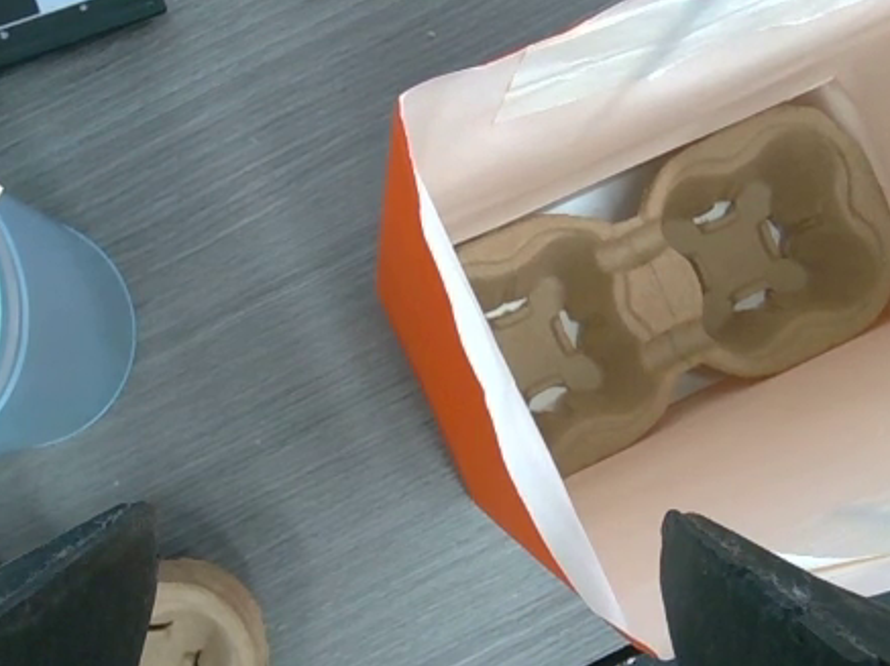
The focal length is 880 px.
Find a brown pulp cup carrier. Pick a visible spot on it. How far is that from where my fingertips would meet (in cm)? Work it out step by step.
Where the fingertips would meet: at (406, 525), depth ≈ 14.9 cm
Brown pulp cup carrier: at (730, 282), depth ≈ 41.8 cm
Forward = object depth − fingertip depth = 41.8 − 14.9 = 26.9 cm
Right of the fingertips ≈ 15.0 cm
Down from the fingertips ≈ -8.3 cm
Distance = √(forward² + right² + down²) = √(26.9² + 15.0² + (-8.3)²) = 31.9 cm
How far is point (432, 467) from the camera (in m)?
0.420
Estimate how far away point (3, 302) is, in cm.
25.4
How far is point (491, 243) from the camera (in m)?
0.377
